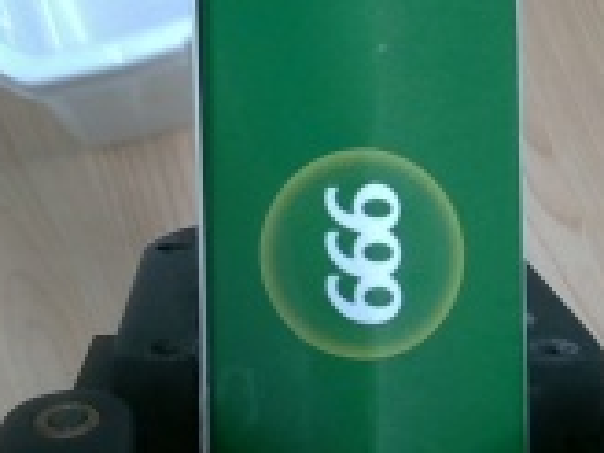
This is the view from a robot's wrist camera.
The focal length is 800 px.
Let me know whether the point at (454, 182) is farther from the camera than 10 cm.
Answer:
no
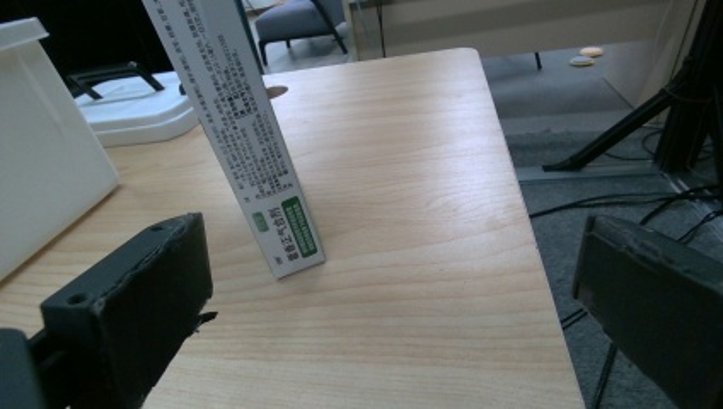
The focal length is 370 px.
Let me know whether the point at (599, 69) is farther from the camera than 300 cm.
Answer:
no
